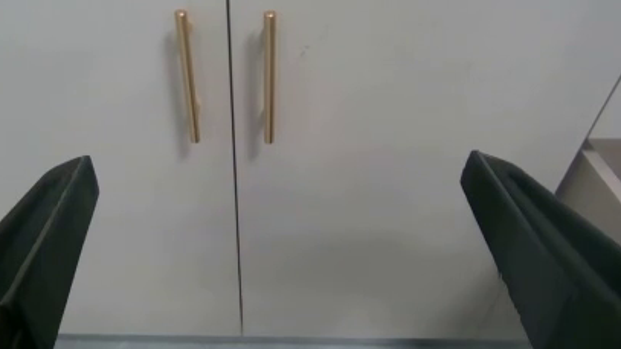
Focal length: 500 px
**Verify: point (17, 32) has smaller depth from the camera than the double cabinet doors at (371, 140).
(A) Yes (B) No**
A

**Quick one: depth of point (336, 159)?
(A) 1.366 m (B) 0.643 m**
B

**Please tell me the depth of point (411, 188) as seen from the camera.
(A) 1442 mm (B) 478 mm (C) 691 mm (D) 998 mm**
C

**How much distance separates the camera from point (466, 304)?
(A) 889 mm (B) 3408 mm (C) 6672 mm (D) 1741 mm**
A

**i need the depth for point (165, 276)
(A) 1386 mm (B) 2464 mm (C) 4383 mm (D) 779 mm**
D

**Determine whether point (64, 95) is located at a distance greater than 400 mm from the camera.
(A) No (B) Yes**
B

